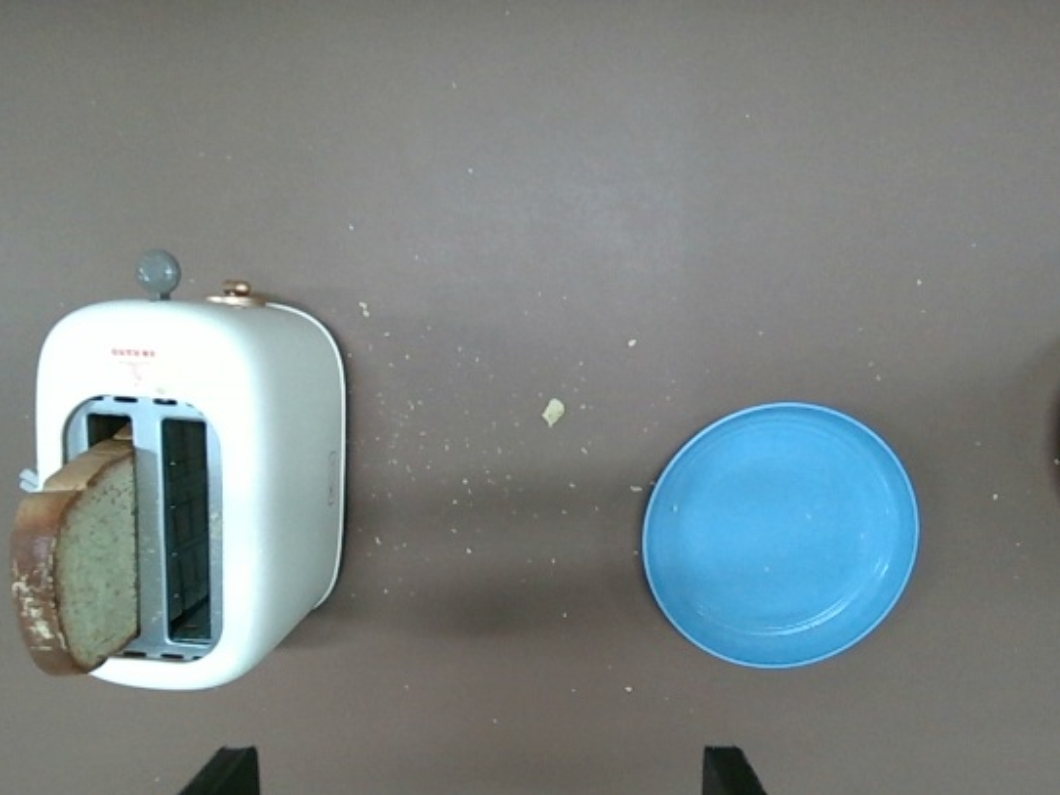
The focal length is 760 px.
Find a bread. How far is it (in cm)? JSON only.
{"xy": [77, 571], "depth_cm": 36.6}
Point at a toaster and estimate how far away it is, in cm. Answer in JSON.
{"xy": [227, 385], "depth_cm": 40.2}
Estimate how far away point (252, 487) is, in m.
0.415
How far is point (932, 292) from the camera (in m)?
0.533
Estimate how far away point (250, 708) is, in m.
0.614
